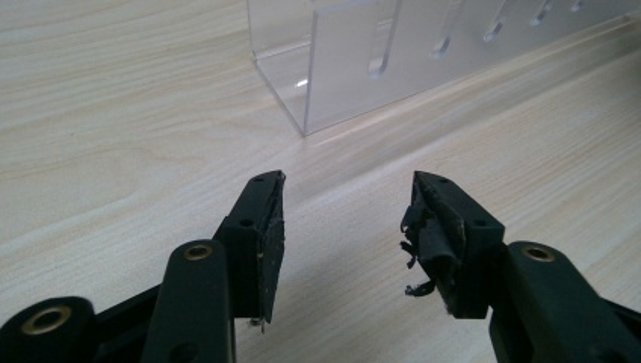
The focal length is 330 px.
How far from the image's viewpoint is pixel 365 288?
13.9 cm

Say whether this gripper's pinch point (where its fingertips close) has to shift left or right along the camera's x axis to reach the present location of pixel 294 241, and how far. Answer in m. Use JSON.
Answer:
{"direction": "left", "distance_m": 0.021}

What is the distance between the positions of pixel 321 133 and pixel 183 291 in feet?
0.43

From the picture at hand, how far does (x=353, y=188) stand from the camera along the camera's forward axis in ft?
0.54

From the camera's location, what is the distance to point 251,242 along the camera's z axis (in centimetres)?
7.4

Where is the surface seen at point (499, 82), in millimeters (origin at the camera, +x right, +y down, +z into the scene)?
(119, -66, 217)

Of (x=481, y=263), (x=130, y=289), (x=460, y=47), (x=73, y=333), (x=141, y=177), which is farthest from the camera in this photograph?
(x=460, y=47)

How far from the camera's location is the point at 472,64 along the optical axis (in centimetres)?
20.4

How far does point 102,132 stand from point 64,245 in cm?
6.1

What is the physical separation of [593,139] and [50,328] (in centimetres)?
26.1

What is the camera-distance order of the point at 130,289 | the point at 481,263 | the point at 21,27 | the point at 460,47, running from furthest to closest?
the point at 21,27 → the point at 460,47 → the point at 130,289 → the point at 481,263

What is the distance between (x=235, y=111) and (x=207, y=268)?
0.13 meters

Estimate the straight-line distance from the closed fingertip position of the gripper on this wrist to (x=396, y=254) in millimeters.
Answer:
50

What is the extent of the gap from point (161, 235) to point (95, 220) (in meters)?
0.03

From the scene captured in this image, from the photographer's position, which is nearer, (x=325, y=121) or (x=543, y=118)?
(x=325, y=121)

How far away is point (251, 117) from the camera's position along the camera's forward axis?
0.595 ft

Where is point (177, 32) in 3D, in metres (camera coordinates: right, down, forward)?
(-0.093, -0.097, 0.212)

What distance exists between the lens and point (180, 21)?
218mm

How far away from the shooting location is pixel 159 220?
0.14 meters

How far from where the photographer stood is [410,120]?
19.2 cm

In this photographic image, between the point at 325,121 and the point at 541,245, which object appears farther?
the point at 325,121

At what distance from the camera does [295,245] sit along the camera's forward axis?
14.6cm

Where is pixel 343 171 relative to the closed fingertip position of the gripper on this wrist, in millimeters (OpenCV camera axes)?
(2, -13, 55)

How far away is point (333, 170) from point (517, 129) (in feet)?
0.39

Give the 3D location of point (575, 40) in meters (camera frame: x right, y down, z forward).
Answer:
(0.196, -0.109, 0.251)

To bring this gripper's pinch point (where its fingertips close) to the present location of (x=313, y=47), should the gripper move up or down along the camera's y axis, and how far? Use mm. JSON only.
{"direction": "up", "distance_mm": 59}

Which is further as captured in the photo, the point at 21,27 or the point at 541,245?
the point at 21,27
